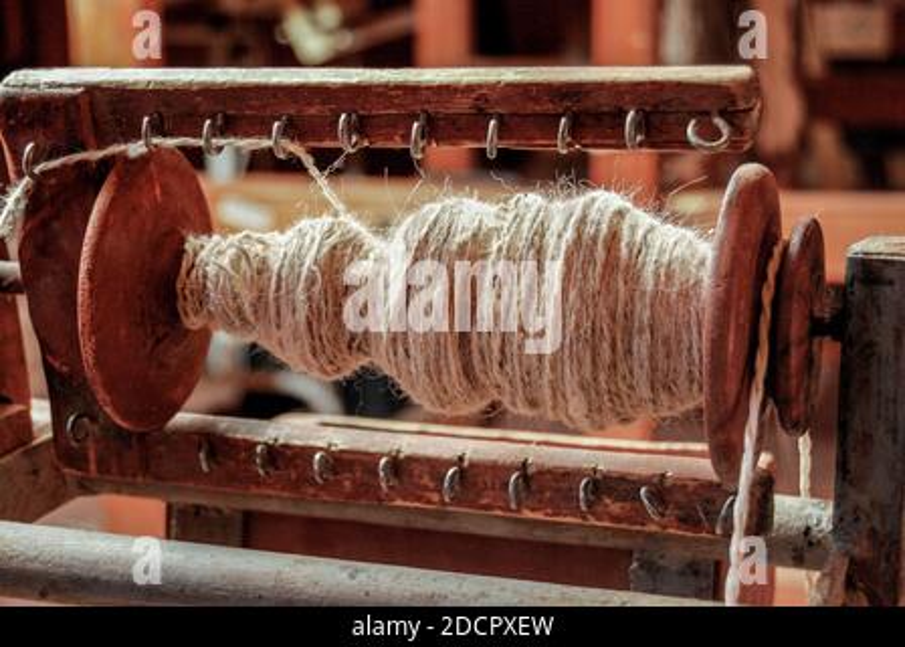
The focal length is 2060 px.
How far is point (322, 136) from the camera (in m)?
0.562
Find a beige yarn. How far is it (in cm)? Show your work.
Location: (481, 368)
Opposite edges: (178, 284), (699, 320)
Apparent size = √((699 − 178)² + (320 − 284)²) = 522 px
Physical size ≈ 14.3 cm
Depth = focal length × physical size / apparent size = 2060 × 14.3 / 522 = 56.4 cm
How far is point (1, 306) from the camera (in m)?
0.641
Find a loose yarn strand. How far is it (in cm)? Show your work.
Location: (750, 435)
Opposite edges: (730, 605), (778, 245)
Apparent size = √((778 − 730)² + (605 − 245)²) = 363 px
Physical size ≈ 9.0 cm
Depth = focal length × physical size / apparent size = 2060 × 9.0 / 363 = 51.1 cm
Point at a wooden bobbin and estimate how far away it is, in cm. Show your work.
Location: (170, 356)
Opposite edges: (79, 290), (807, 314)
Apparent size = √((807 − 79)² + (314 − 290)²) = 728 px
Physical size ≈ 20.4 cm
Depth = focal length × physical size / apparent size = 2060 × 20.4 / 728 = 57.7 cm
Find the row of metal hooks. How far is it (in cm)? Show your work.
Location: (417, 134)
Opposite edges: (23, 152), (726, 128)
Apparent size = √((726 − 23)² + (152 − 128)²) = 703 px
Physical size ≈ 18.9 cm
Depth = focal length × physical size / apparent size = 2060 × 18.9 / 703 = 55.4 cm
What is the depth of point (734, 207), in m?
0.505
